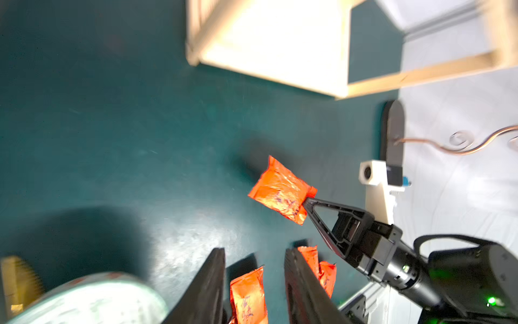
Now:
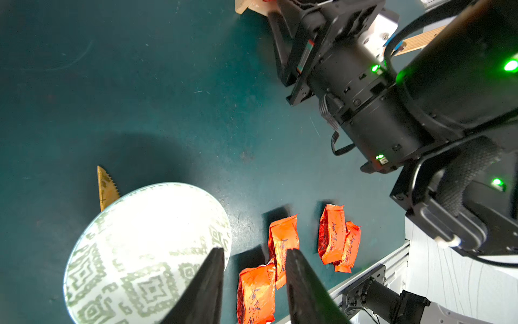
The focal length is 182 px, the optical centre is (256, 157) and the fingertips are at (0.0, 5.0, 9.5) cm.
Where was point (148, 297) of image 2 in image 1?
out of view
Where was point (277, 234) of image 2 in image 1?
[238, 292]
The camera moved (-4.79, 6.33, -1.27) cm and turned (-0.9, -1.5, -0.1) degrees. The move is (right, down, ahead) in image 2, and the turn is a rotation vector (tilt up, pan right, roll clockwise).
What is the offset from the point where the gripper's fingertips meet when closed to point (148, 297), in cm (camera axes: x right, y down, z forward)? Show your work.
Match in image 1: out of view, so can't triangulate
Estimated depth ≈ 16.3 cm
Right of the camera ≈ -9.7 cm
Down from the camera ≈ 11.9 cm
From the fingertips = (right, down, depth) - fingertips = (-9.7, 11.9, 16.3) - (0.0, 5.0, 9.5) = (-9.7, 6.9, 6.8) cm
Would the fingertips close on that exact spot? no
